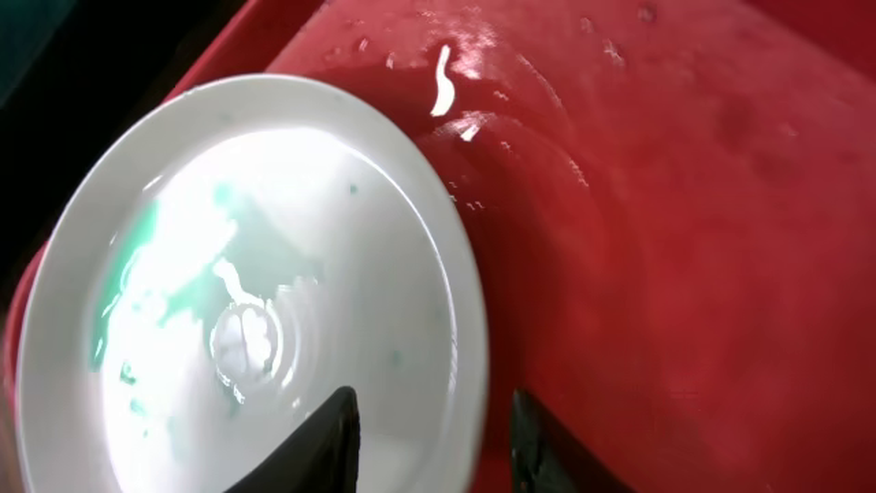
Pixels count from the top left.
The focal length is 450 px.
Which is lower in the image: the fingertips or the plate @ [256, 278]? the fingertips
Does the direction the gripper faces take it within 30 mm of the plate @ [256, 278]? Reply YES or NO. NO
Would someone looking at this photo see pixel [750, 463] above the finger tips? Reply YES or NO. NO
